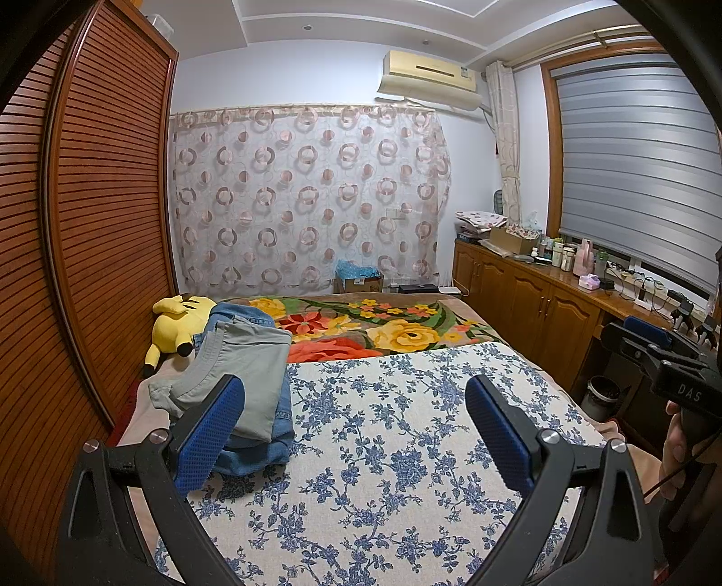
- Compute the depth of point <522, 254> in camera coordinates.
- 167.7 cm.
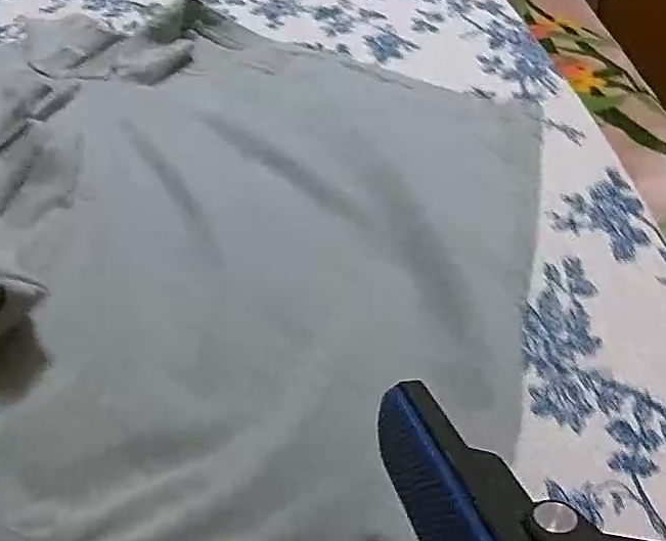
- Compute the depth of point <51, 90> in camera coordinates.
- 30.7 cm.
